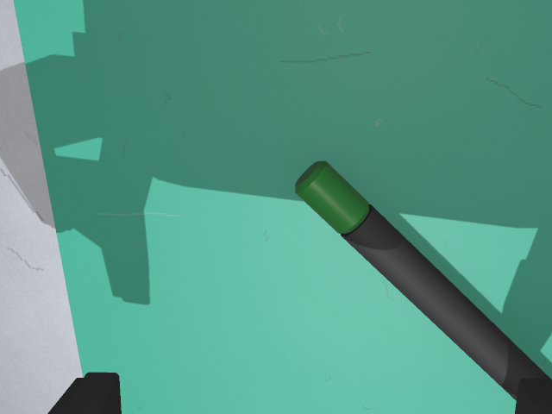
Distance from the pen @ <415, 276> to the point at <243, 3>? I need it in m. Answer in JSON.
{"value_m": 0.062}

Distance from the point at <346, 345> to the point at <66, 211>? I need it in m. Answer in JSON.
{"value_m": 0.070}

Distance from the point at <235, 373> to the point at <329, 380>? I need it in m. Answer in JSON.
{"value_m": 0.023}

